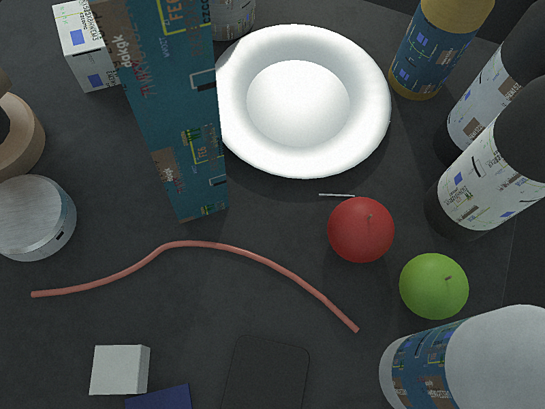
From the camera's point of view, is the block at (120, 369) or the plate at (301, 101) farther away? The plate.
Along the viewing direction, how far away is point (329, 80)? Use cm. 54.1 cm.
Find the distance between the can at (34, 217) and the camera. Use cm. 41.9 cm.
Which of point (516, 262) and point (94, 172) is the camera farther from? Point (516, 262).
